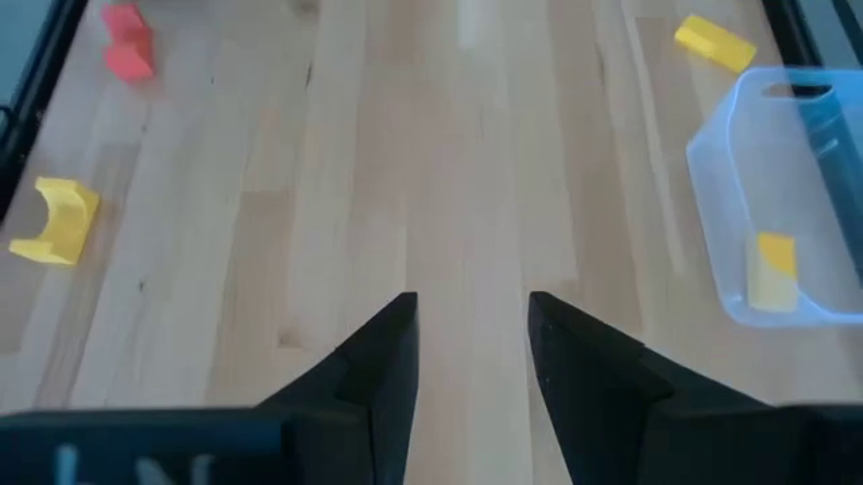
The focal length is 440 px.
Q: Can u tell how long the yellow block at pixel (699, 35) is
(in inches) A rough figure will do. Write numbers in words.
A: three inches
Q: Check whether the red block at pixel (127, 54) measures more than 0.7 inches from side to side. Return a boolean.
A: true
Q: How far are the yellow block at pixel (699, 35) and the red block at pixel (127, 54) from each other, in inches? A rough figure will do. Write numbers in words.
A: twenty-one inches
